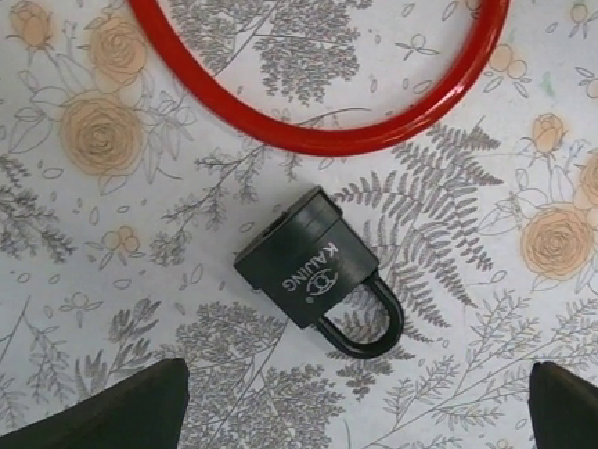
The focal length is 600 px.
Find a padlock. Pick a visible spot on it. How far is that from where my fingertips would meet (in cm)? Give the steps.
Where the fingertips would meet: at (358, 369), depth ≈ 14.9 cm
Padlock: at (309, 261), depth ≈ 28.3 cm
Forward = object depth - fingertip depth = 28.3 - 14.9 = 13.4 cm
Right of the fingertips ≈ -2.5 cm
Down from the fingertips ≈ -3.4 cm
Distance = √(forward² + right² + down²) = √(13.4² + (-2.5)² + (-3.4)²) = 14.0 cm
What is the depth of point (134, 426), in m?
0.116
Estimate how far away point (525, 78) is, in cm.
29.3
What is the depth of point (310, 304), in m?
0.291
